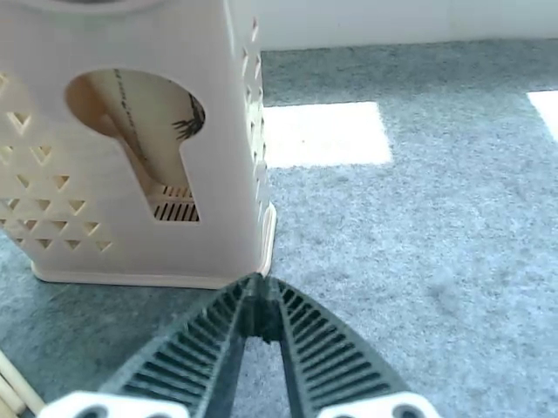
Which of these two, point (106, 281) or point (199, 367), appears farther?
point (106, 281)

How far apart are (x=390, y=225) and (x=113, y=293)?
0.560 ft

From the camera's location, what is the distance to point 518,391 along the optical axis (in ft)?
0.60

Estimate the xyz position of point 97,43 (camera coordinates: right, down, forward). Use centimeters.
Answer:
(-5.7, -5.0, 11.8)

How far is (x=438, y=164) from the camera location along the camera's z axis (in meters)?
0.29

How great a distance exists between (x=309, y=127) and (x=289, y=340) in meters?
0.25

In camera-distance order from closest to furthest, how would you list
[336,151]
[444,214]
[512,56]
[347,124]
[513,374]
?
[513,374] → [444,214] → [336,151] → [347,124] → [512,56]

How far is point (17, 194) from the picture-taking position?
17.8cm

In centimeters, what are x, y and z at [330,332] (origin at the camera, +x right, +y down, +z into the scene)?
(1.0, 3.1, 9.9)

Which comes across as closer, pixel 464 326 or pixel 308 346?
pixel 308 346

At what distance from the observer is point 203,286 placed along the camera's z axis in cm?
22.2

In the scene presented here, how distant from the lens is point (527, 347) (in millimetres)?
197

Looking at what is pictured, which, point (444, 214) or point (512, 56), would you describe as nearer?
point (444, 214)

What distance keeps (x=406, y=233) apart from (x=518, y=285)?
6.7cm

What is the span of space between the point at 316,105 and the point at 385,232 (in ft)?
0.50

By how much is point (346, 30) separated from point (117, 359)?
0.38 metres

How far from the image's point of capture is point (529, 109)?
342 millimetres

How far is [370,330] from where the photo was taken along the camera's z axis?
0.670 ft

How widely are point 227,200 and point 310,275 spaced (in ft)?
0.27

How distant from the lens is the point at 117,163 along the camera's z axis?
0.16m

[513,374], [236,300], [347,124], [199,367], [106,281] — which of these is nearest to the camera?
[199,367]

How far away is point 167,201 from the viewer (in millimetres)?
182

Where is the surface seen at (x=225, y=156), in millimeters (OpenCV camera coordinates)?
(-25, -21, 152)
